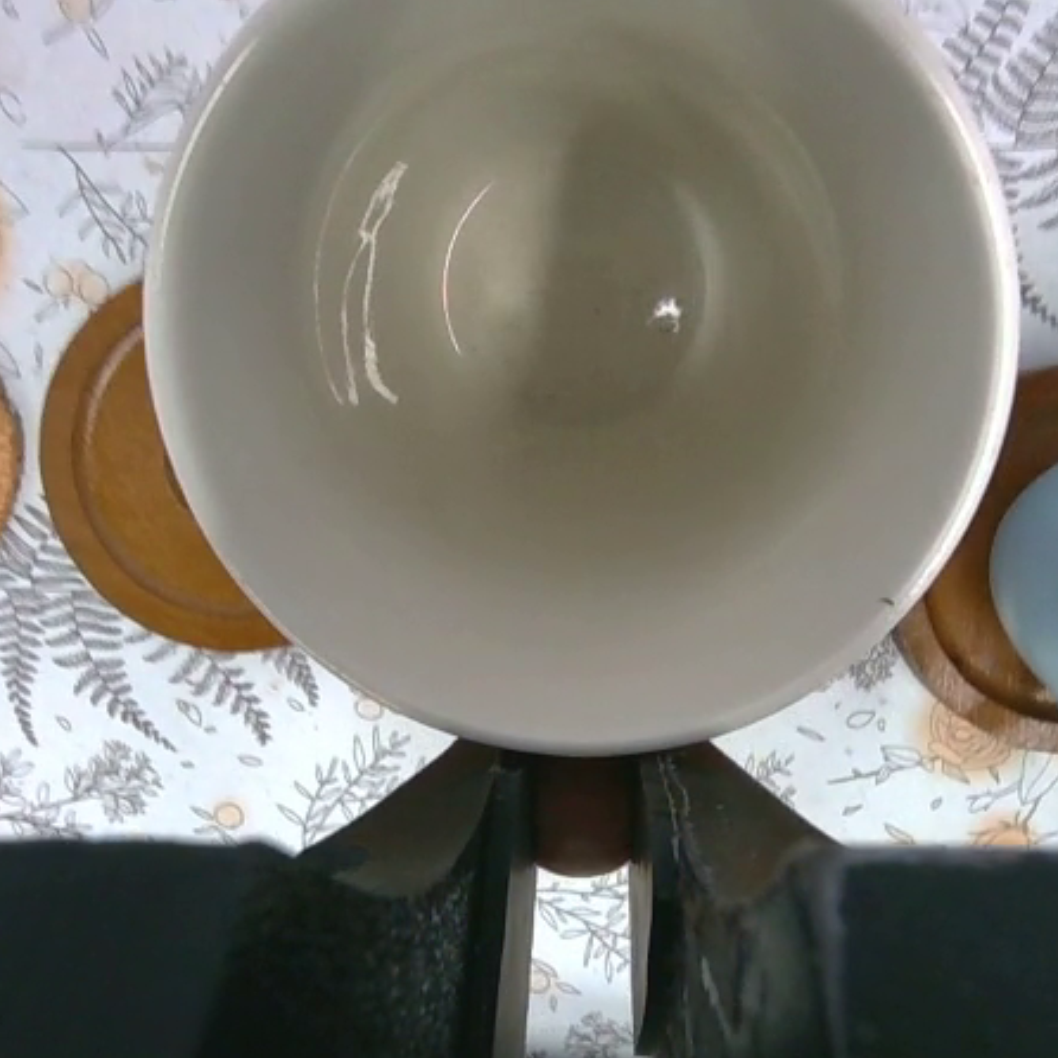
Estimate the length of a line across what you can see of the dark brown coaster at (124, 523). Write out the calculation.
Actual size ≈ 9.0 cm
Opposite edges: (71, 343), (195, 644)
Size in the image = √((195 - 71)² + (644 - 343)²) = 326 px
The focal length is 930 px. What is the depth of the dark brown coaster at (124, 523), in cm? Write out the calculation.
Distance = focal length · actual size / size in the image = 930 · 9.0 / 326 = 25.7 cm
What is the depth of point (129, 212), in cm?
26.1
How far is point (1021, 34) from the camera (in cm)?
25.0
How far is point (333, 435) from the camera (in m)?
0.107
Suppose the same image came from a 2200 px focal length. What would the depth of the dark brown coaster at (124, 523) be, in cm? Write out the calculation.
Distance = focal length · actual size / size in the image = 2200 · 9.0 / 326 = 60.7 cm
